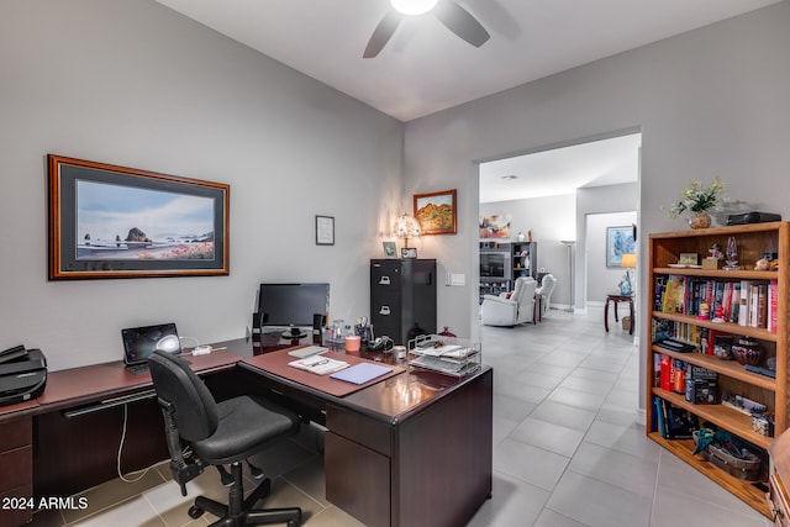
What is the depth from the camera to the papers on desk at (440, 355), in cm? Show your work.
Edges: (409, 352), (480, 365)
Physical span across the line of sight ≈ 38.8 cm
Span in pixels = √((480 − 409)² + (365 − 352)²) = 72 px
Focal length ≈ 350 px
Depth = focal length × physical span / span in pixels = 350 × 38.8 / 72 = 188.6 cm
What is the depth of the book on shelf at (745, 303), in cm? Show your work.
Edges: (746, 281), (743, 325)
Physical span across the line of sight ≈ 27.7 cm
Span in pixels = √((746 − 743)² + (325 − 281)²) = 44 px
Depth = focal length × physical span / span in pixels = 350 × 27.7 / 44 = 220.3 cm
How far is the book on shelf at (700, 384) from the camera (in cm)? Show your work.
Edges: (701, 367), (701, 404)
Physical span across the line of sight ≈ 25.5 cm
Span in pixels = 404 − 367 = 37 px
Depth = focal length × physical span / span in pixels = 350 × 25.5 / 37 = 241.2 cm
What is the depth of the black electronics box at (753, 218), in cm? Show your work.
Edges: (726, 219), (780, 215)
Physical span across the line of sight ≈ 33.9 cm
Span in pixels = √((780 − 726)² + (219 − 215)²) = 54 px
Depth = focal length × physical span / span in pixels = 350 × 33.9 / 54 = 219.7 cm
